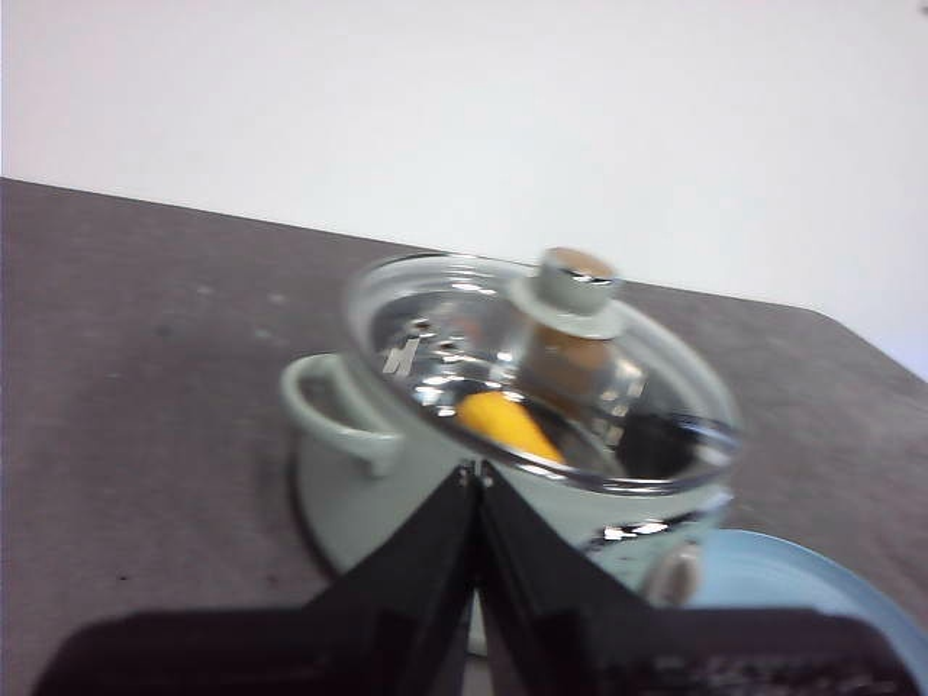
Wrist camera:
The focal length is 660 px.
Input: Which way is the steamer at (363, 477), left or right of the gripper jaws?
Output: Left, that's it.
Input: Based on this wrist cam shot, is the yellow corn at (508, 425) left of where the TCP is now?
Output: no
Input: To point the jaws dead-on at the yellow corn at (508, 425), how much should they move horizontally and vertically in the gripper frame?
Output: It's 20 mm to the right and 112 mm down.
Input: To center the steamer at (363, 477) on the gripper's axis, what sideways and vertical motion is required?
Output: In the gripper's frame, pointing the fingers straight at the steamer at (363, 477) calls for a shift of 53 mm to the left and 96 mm down.
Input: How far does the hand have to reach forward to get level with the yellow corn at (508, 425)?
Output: Looks like 243 mm.
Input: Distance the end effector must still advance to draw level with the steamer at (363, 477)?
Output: I'd say 158 mm.
